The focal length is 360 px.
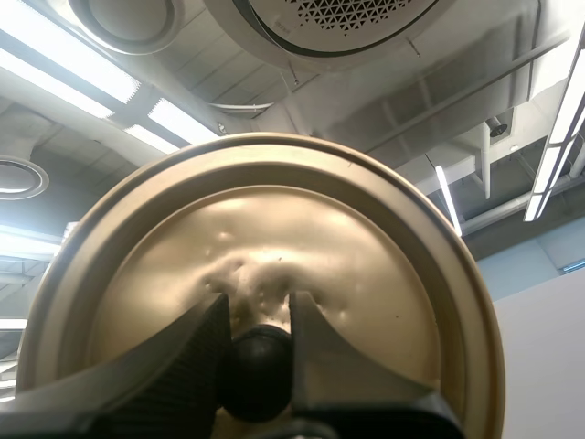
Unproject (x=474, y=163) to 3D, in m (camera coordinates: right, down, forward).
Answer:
(1.399, -0.438, 2.815)

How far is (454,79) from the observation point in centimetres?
158.9

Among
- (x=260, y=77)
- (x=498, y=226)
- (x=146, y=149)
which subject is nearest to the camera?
(x=146, y=149)

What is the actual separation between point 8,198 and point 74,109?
2.712 feet

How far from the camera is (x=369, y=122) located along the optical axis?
1.723 m

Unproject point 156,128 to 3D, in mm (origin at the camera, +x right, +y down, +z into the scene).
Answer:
(-512, -323, 1273)

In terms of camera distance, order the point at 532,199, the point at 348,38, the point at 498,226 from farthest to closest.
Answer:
1. the point at 498,226
2. the point at 532,199
3. the point at 348,38

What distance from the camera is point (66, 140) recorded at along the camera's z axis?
2257 millimetres

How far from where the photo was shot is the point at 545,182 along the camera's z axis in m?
2.450

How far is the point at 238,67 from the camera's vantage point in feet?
7.207

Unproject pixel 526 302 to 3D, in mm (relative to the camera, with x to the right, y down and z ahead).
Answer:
(322, 119, 497)

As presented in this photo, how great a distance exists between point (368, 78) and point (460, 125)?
2.219ft

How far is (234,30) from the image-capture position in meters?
1.044

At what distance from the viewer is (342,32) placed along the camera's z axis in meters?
1.110

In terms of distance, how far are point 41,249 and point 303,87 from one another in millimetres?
1989

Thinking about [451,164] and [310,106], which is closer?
[310,106]

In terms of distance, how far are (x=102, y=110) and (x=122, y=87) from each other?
0.354ft

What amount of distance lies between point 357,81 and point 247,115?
2.736 feet

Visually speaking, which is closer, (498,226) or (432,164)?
(432,164)

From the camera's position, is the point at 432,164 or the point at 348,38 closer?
the point at 348,38

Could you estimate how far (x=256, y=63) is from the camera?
2195 mm

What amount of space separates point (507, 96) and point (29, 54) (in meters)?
1.973

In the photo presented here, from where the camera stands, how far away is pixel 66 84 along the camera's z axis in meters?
1.024
